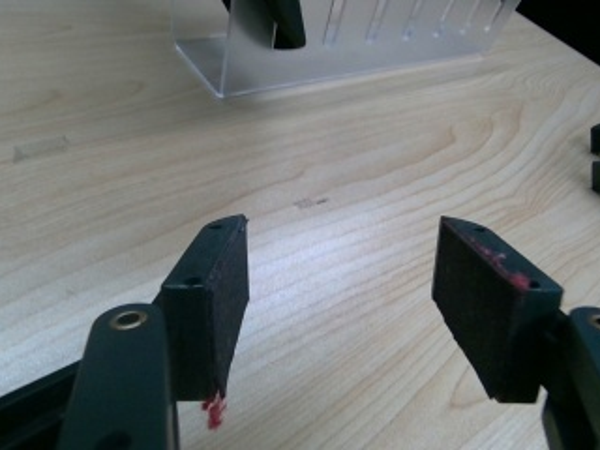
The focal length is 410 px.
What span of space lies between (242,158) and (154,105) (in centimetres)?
5.8

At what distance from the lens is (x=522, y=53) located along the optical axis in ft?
1.403

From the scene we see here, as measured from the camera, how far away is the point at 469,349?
8.6 centimetres

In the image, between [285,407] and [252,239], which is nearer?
[285,407]

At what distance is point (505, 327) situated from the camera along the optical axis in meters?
0.072

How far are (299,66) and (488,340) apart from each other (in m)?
0.223

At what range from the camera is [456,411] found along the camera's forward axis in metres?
0.158

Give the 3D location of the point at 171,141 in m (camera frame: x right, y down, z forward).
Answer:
(-0.066, -0.043, 0.209)

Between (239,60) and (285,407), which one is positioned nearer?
(285,407)

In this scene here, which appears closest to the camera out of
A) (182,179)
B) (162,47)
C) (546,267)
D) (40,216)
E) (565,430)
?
(565,430)

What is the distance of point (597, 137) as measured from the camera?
318 millimetres

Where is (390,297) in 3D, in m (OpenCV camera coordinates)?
(0.041, 0.033, 0.185)

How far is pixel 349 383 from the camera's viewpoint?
154 millimetres

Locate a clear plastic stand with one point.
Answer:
(329, 47)

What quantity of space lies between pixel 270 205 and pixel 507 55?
35.1 cm

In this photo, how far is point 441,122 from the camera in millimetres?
292

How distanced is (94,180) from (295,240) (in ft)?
0.308

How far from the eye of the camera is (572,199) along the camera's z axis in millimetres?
276
